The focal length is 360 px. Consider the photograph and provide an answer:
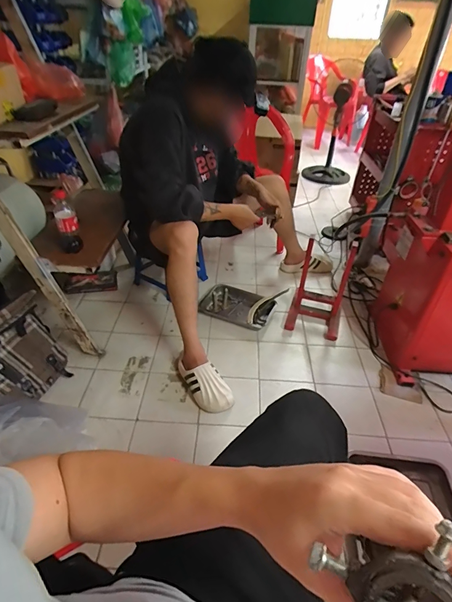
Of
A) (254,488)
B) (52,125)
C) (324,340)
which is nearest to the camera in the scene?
(254,488)

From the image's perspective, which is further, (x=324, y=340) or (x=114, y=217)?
(x=324, y=340)

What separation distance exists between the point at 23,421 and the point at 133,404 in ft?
1.21

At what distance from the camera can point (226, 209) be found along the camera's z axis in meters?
1.19

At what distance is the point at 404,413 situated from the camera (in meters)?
1.19

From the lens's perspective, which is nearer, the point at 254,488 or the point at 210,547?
the point at 254,488

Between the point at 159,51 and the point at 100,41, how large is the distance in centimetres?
103.7

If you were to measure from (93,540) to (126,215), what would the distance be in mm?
1101

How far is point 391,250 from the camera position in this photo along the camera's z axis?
55.73 inches

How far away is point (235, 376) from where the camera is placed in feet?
4.21

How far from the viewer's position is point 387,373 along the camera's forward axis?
51.47 inches

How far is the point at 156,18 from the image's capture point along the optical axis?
2290 millimetres

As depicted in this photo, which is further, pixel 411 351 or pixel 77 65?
pixel 77 65

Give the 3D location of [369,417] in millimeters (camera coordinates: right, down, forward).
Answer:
(464, 378, 1170)

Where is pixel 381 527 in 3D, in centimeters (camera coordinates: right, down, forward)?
(8.4, 12.3, 19.6)

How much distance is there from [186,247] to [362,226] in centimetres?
98.0

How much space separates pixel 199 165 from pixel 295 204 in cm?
121.1

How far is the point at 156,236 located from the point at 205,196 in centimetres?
29.4

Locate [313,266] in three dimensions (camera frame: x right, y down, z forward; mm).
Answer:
(434, -173, 1798)

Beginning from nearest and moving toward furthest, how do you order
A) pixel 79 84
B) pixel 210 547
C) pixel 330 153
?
pixel 210 547 < pixel 79 84 < pixel 330 153

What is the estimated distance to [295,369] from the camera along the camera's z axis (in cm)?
130.3

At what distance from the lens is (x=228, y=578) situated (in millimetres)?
392

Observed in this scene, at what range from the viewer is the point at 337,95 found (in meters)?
2.29
